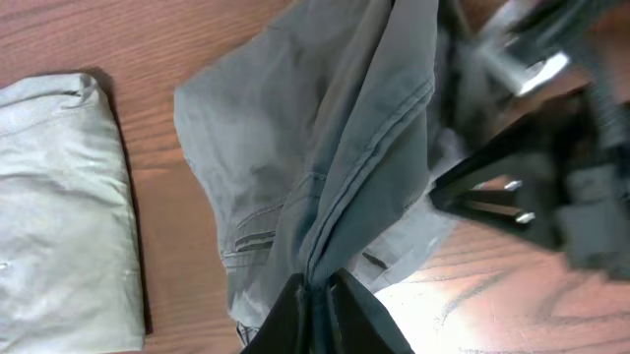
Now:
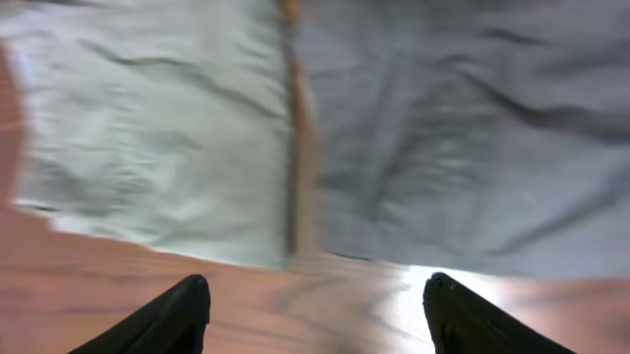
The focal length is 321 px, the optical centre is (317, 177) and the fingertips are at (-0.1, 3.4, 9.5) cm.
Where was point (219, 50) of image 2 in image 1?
[62, 159]
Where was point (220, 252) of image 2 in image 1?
[70, 344]
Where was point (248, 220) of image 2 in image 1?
[97, 305]
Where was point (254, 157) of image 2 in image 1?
[98, 244]
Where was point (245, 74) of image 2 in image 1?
[85, 175]
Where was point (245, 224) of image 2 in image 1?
[94, 309]
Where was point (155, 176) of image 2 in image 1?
[7, 281]
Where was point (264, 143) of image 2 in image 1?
[106, 229]
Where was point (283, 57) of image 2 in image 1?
[120, 158]
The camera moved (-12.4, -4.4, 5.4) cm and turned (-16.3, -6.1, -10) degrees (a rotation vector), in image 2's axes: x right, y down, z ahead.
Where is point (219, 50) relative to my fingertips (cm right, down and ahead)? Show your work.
Same point in image 1: (62, 159)
Lens distortion: small
With the camera's turn undone = (62, 159) rotated by (16.3, 6.1, 10) degrees = (112, 26)
Shift in x = 112 - 219 = -107 px
Pixels from centre = 112 - 317 = -205 px
Depth = (focal length × move right - pixels from centre × move ahead) / shift = (321 × (-12.4) - (-205) × 5.4) / (-107) = (-3980.4 - (-1107)) / (-107) = -2873.4 / (-107) = 26.9 cm
Right of the camera ≈ -8.3 cm
Down from the camera ≈ -10.7 cm
Offset = (right, down, depth) - fingertips = (-8.3, -10.7, 26.9) - (-0.1, 3.4, 9.5) = (-8.2, -14.1, 17.4) cm
Is that point where the fingertips would close? no
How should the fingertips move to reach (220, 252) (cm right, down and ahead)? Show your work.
Same point in image 1: (70, 344)
Lens distortion: small
With the camera's turn undone = (70, 344) rotated by (16.3, 6.1, 10) degrees = (123, 199)
Shift in x = 123 - 220 = -97 px
Pixels from centre = 123 - 317 = -194 px
Depth = (focal length × move right - pixels from centre × move ahead) / shift = (321 × (-12.4) - (-194) × 5.4) / (-97) = (-3980.4 - (-1047.6)) / (-97) = -2932.8 / (-97) = 30.2 cm
Right of the camera = (x - centre x) × depth / focal length = (220 - 317) × 30.2 / 321 = -9.1 cm
Down from the camera = (y - centre y) × depth / focal length = (252 - 177) × 30.2 / 321 = 7.1 cm
Offset = (right, down, depth) - fingertips = (-9.1, 7.1, 30.2) - (-0.1, 3.4, 9.5) = (-9.0, 3.7, 20.7) cm
Is that point where the fingertips would close? no
